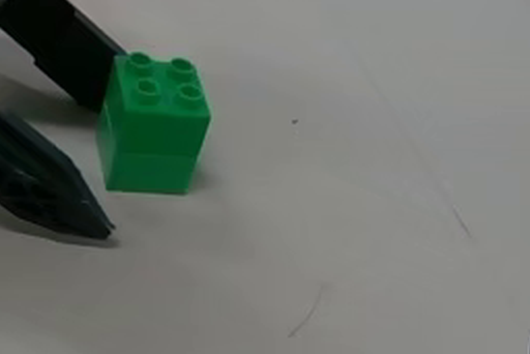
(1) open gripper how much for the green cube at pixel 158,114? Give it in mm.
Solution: 38 mm
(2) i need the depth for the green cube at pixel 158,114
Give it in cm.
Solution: 27.4 cm
